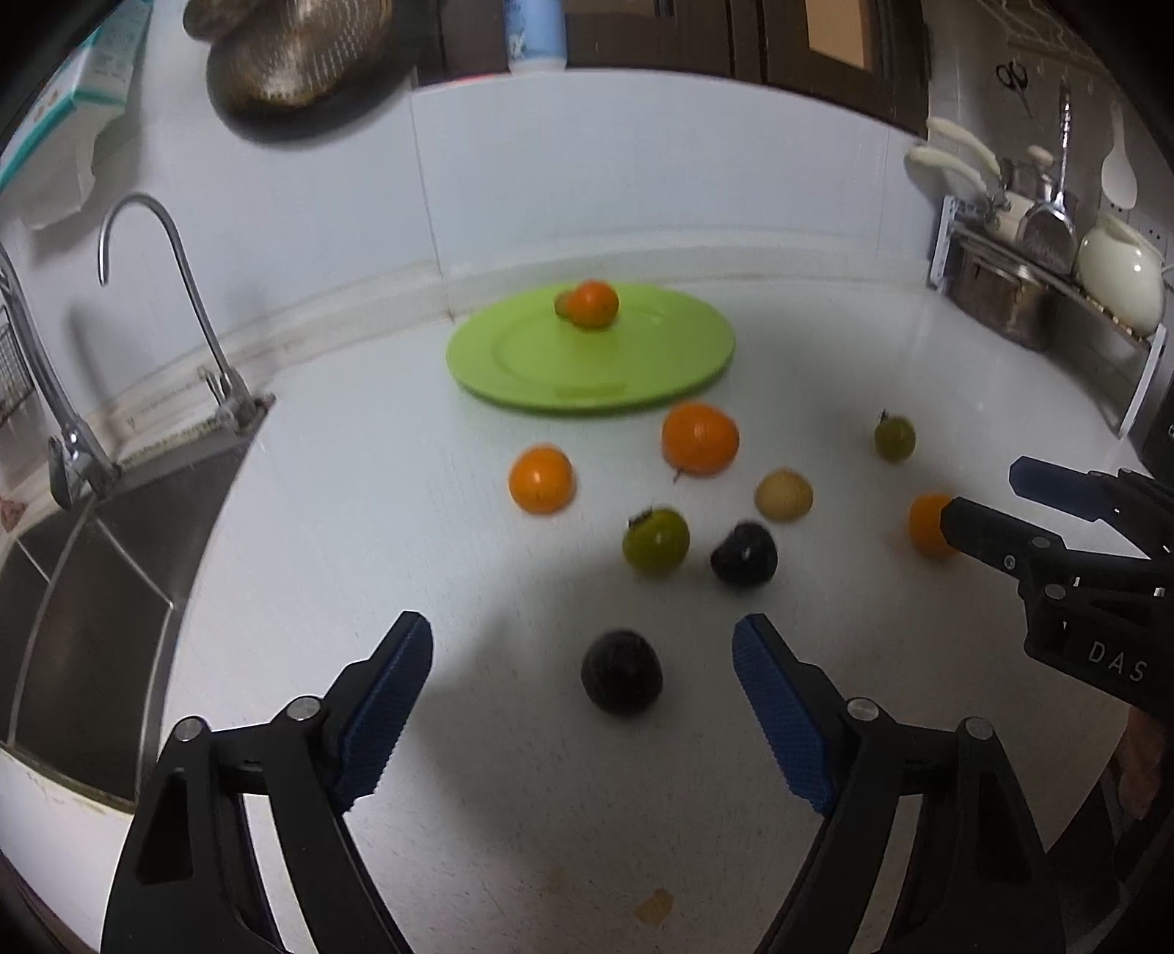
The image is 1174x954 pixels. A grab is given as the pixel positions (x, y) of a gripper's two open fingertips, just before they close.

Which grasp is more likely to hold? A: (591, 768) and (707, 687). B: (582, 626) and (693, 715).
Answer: B

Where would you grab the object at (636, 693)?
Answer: [[553, 680], [689, 680]]

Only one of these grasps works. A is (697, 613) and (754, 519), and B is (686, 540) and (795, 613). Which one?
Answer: A

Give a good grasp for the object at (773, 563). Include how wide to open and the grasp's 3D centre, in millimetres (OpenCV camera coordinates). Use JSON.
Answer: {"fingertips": [[698, 619], [779, 528]], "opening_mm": 64, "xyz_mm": [68, 31, 181]}

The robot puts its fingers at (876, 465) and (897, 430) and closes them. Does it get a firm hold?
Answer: Yes

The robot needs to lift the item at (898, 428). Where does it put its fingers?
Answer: [[872, 412], [921, 482]]

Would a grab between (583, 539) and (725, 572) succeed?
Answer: No

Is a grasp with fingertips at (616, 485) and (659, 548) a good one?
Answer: No

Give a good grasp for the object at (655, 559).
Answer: [[620, 507], [690, 612]]

